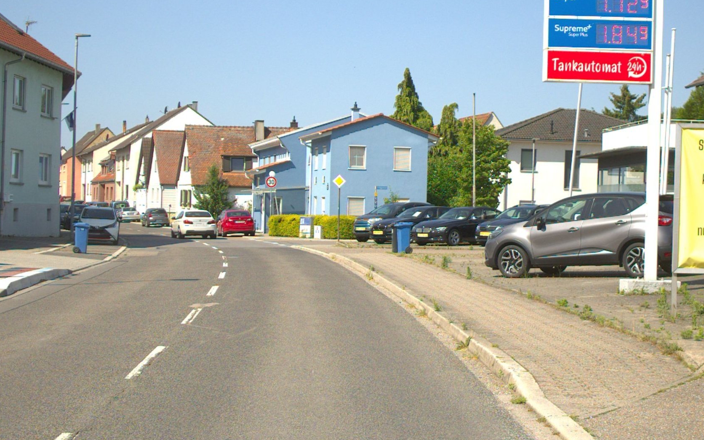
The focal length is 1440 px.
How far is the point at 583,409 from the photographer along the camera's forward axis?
10697 mm

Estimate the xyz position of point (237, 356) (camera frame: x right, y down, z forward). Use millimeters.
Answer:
(-1153, 1355, 14480)

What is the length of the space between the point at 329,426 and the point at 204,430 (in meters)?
0.86

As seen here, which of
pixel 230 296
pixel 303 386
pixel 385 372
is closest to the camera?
pixel 303 386

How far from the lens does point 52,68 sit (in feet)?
195

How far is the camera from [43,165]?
58.4 metres

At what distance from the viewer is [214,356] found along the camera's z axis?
47.4 ft

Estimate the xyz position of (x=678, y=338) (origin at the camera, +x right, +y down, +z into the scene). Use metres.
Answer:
(3.18, 1.14, 14.03)

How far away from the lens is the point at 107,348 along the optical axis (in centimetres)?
1519

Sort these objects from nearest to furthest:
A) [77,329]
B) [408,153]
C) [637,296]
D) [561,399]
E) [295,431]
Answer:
1. [295,431]
2. [561,399]
3. [77,329]
4. [637,296]
5. [408,153]

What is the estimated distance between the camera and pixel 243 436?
370 inches

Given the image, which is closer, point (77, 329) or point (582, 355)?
point (582, 355)

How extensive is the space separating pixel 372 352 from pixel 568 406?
4248 millimetres

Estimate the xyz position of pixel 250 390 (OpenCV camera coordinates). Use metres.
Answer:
(-0.83, 1.38, 11.77)

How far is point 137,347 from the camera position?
15154mm

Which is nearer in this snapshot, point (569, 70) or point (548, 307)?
point (548, 307)

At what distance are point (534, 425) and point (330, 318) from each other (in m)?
9.41

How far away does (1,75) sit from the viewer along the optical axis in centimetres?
5287

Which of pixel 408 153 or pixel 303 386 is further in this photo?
pixel 408 153

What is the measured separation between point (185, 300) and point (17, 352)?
25.7 ft

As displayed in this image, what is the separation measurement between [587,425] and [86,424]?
3.43 meters

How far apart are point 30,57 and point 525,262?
3167 centimetres

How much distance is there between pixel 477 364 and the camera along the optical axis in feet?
45.4
